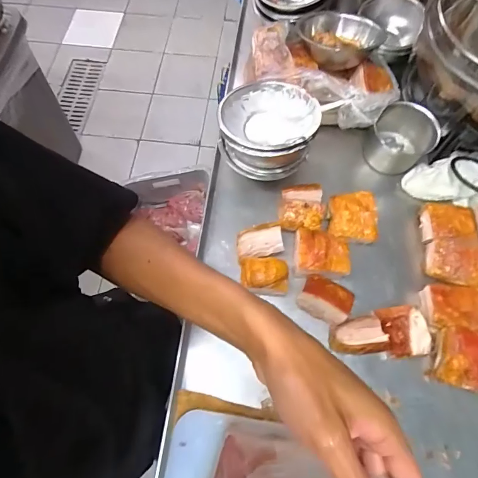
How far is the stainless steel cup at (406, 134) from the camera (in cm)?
70.9
